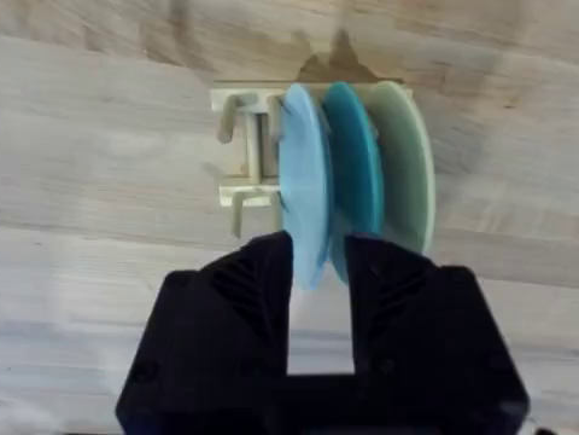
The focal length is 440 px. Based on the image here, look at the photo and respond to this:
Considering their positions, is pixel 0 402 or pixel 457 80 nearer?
pixel 457 80

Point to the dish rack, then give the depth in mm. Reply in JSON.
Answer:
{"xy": [255, 152], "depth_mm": 301}

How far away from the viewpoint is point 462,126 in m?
0.302

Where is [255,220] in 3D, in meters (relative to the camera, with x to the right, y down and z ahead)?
(-0.026, 0.002, 0.336)

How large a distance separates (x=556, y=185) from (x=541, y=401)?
0.271 meters

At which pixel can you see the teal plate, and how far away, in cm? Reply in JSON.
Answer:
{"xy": [354, 157], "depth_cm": 21.7}

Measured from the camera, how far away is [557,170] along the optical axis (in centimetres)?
32.2

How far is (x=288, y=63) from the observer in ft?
0.911

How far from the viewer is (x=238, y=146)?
1.001ft

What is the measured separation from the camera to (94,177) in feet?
1.032

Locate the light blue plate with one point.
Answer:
(303, 181)

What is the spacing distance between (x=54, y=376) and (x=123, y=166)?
23.0 centimetres

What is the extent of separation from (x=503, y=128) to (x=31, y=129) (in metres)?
0.319

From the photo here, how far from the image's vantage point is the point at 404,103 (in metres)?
0.218

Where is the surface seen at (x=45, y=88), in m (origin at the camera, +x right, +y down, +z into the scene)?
(-0.152, -0.080, 0.283)

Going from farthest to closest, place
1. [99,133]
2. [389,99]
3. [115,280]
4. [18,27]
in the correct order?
[115,280], [99,133], [18,27], [389,99]

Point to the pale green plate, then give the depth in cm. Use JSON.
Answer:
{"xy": [408, 163], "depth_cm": 21.0}

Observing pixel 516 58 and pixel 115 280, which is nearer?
pixel 516 58

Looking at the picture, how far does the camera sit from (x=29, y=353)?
0.399 metres

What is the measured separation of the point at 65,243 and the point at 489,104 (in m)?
0.323

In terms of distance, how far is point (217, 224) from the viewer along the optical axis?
33.7cm
